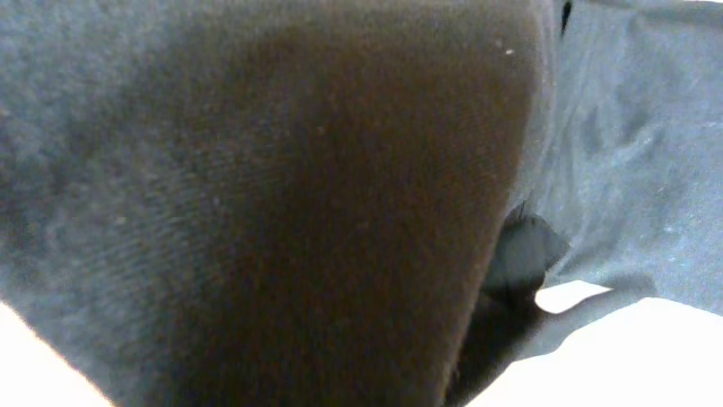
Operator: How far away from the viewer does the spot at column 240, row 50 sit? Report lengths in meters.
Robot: 0.071 meters
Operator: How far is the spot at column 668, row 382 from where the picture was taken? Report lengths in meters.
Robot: 0.282 meters
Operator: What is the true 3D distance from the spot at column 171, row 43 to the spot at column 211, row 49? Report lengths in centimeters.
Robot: 0.7 centimeters
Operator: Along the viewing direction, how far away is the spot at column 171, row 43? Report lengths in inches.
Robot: 2.6 inches
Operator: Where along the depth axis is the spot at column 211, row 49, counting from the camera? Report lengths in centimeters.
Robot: 6.9 centimeters
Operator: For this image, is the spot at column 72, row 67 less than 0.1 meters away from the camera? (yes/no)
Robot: yes
